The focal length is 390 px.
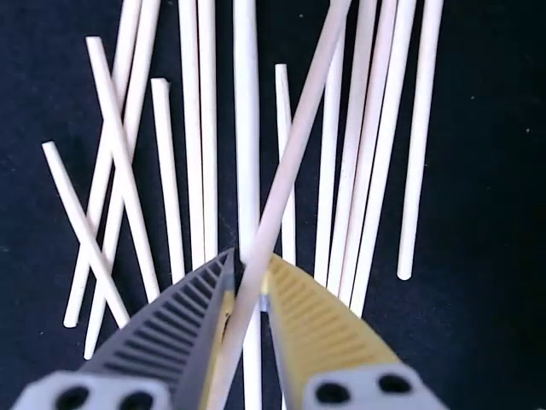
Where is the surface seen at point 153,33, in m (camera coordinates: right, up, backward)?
(-0.039, 0.059, -0.138)

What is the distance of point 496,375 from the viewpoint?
0.182 m

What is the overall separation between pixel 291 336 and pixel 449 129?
9.9 centimetres

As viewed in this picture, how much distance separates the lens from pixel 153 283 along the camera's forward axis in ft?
0.564

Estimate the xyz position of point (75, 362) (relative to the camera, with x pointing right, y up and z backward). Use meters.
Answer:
(-0.097, -0.084, -0.202)

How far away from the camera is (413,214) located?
15.4 centimetres

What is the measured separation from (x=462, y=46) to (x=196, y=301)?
0.397ft

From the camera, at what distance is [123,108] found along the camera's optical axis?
150mm

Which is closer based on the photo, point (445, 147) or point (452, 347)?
point (445, 147)

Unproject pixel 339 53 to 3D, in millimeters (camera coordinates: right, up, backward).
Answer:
(26, 51, -136)

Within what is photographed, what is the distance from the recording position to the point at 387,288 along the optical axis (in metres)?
0.171

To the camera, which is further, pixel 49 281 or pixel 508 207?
pixel 49 281

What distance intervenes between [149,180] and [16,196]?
2.38 inches

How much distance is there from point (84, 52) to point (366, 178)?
115mm

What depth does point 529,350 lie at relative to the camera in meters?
0.176

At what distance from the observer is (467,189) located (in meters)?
0.152

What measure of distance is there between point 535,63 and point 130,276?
0.181 m

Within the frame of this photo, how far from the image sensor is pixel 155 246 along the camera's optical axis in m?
0.171

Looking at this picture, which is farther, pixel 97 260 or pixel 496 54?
pixel 97 260

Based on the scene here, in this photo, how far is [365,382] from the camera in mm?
74

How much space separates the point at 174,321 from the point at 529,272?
14.9cm
